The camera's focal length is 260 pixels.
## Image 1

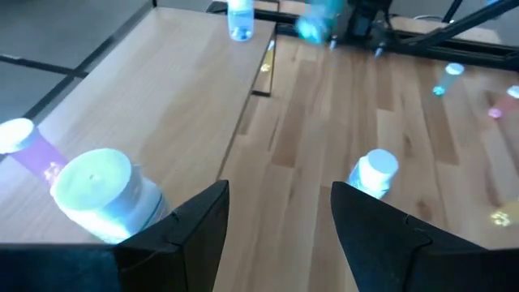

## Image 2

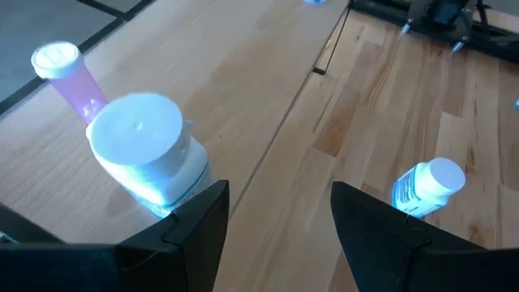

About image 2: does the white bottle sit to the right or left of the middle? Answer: right
